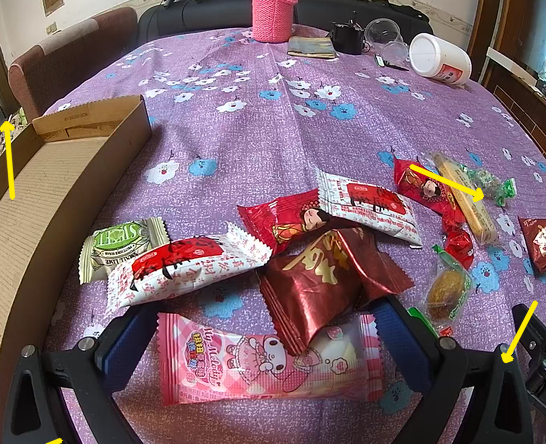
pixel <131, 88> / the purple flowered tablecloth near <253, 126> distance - 8.3 inches
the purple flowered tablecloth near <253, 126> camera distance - 7.5 inches
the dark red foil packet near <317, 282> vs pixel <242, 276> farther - Pixel <242, 276>
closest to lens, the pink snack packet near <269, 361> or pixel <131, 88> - The pink snack packet near <269, 361>
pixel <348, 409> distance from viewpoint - 3.2 inches
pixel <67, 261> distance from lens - 4.4 inches
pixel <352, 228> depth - 4.4 inches
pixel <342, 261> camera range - 3.8 inches
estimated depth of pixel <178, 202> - 5.7 inches
